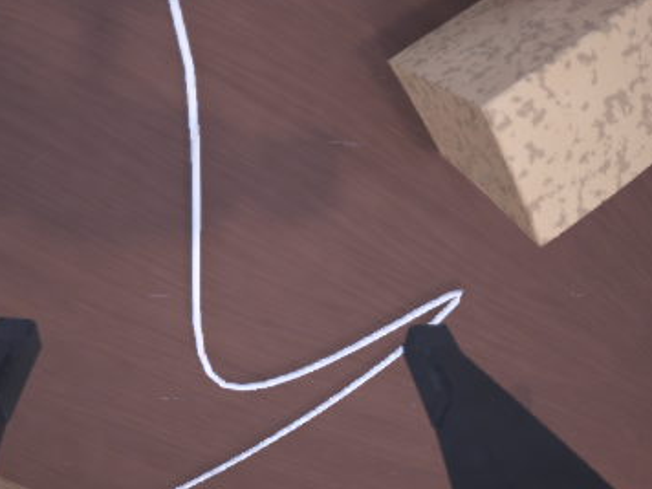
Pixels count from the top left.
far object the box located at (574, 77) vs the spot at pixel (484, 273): The spot at pixel (484, 273).
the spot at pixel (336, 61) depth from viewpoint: 178 mm.
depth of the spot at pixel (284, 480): 294 mm.
